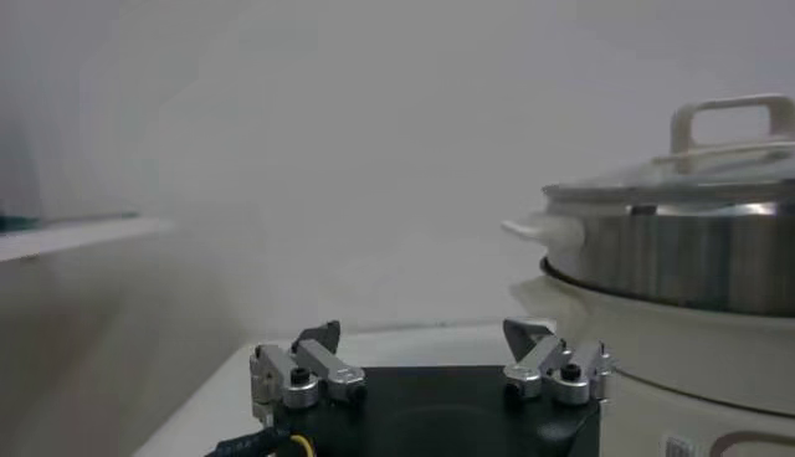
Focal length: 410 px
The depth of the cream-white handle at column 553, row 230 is 30.3 cm.
